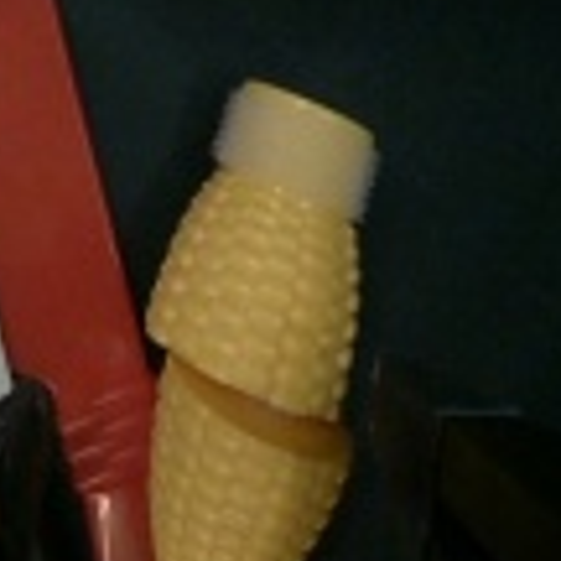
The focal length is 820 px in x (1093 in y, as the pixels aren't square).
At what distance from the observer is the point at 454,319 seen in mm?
183

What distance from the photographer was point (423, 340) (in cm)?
18.2

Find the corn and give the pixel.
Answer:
(262, 407)

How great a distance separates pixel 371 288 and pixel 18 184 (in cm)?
7.5

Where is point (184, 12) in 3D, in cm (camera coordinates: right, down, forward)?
(-1.9, -4.0, 16.1)

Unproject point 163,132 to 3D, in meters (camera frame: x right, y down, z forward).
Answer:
(-0.024, -0.022, 0.163)

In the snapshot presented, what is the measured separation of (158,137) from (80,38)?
0.82 inches

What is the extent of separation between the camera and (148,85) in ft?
0.527

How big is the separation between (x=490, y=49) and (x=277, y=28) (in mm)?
45

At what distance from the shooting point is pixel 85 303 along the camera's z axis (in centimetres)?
15.9

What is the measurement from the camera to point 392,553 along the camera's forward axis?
0.618 feet

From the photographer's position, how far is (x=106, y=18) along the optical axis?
0.516 ft

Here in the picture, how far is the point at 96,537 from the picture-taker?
167 mm

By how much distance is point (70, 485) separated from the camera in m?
0.165

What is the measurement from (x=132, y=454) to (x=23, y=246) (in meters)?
0.039
